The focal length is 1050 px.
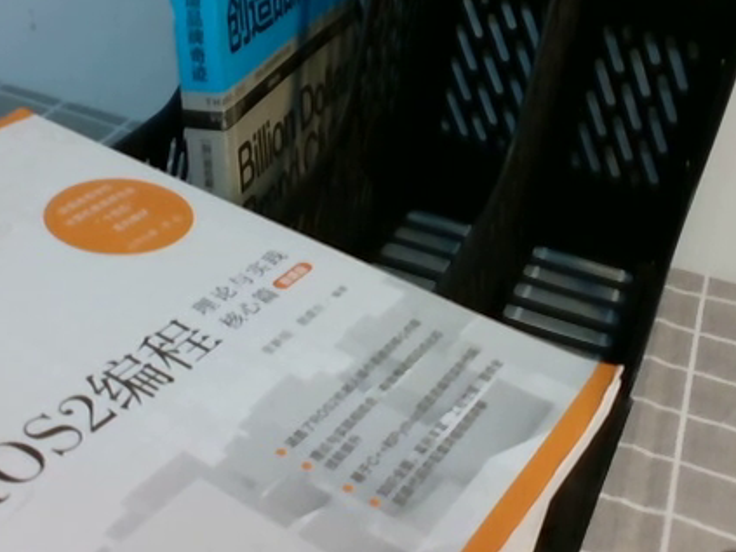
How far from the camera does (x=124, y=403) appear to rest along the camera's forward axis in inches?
11.54

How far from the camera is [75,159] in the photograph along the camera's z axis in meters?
0.401

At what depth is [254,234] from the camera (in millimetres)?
370

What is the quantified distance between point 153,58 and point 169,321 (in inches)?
14.29

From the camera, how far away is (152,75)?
0.658 meters

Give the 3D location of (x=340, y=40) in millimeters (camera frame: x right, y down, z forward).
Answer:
(-15, -126, 577)

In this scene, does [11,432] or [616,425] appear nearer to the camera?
[11,432]

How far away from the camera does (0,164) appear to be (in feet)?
1.285

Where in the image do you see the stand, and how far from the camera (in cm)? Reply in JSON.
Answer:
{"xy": [562, 114], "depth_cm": 57.0}

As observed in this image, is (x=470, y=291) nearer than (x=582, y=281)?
Yes

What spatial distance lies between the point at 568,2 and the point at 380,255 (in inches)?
6.90

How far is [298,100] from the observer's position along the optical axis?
0.549 m

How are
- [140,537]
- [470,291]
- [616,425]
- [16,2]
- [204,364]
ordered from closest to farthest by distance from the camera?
[140,537] → [204,364] → [616,425] → [470,291] → [16,2]

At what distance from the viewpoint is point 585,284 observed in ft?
1.965

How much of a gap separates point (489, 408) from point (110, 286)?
12.6 cm

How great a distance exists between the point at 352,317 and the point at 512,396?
58 mm

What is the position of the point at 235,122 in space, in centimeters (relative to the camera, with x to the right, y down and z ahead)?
(-6.1, -7.0, 49.1)

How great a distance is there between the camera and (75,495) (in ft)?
0.866
